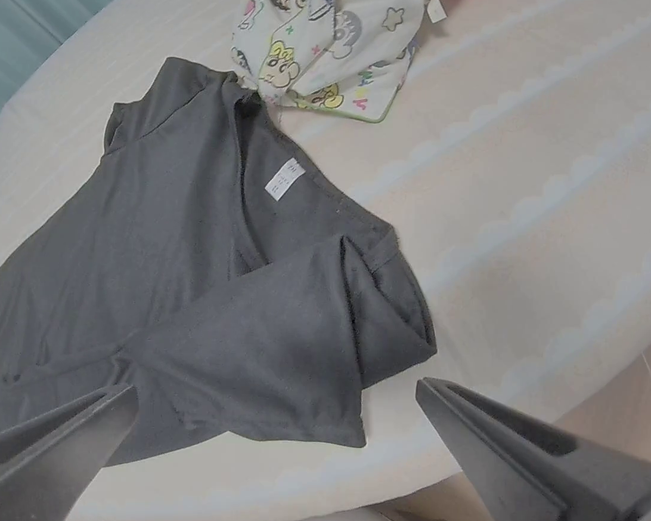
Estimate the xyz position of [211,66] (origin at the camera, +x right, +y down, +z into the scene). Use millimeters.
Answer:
(-135, -239, 319)

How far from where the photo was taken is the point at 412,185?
21.1cm

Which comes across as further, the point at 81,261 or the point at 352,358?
the point at 81,261

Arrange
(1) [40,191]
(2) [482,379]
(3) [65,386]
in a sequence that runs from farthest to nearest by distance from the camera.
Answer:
(1) [40,191] → (3) [65,386] → (2) [482,379]

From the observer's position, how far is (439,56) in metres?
0.240

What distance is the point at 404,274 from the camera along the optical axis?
189mm

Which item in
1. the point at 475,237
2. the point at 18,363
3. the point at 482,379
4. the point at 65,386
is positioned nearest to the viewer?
the point at 482,379

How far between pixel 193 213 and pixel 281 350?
5.40 inches

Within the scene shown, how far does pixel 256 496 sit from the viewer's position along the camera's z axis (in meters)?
0.170

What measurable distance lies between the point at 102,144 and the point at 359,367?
16.66 inches

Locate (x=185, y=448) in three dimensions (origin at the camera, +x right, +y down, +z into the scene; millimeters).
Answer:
(-92, 135, 185)

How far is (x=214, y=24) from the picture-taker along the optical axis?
35.9 centimetres

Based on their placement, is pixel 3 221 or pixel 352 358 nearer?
pixel 352 358

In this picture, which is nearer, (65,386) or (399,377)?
(399,377)

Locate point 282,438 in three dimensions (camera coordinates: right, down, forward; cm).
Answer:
(-2.2, 10.6, 17.0)

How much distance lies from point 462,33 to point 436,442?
32.9 centimetres

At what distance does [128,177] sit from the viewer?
0.287 m

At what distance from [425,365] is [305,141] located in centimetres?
18.9

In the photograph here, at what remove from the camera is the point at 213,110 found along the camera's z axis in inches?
10.51

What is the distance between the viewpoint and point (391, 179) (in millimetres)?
217

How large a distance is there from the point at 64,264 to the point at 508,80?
1.568 feet

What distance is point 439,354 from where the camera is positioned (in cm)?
17.4

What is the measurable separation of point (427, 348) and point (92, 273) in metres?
0.305
